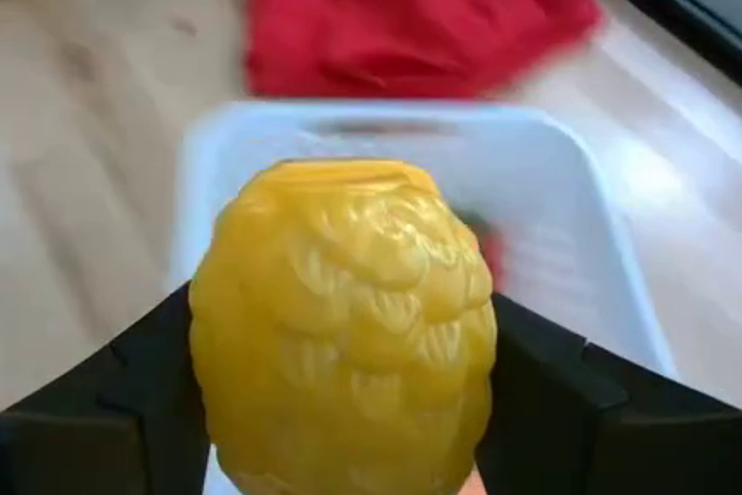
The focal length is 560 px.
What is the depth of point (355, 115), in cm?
21.1
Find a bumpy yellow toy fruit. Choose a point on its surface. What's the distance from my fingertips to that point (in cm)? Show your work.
Where the fingertips would meet: pixel (344, 298), depth: about 10.9 cm
Bumpy yellow toy fruit: pixel (345, 326), depth: about 6.9 cm
Forward = object depth - fingertip depth = 6.9 - 10.9 = -4.0 cm
Right of the fingertips: about -0.4 cm
Down from the fingertips: about -0.3 cm
Straight-line distance = sqrt(forward^2 + right^2 + down^2) = sqrt((-4.0)^2 + (-0.4)^2 + (-0.3)^2) = 4.0 cm
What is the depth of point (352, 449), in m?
0.070
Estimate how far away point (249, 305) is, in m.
0.073
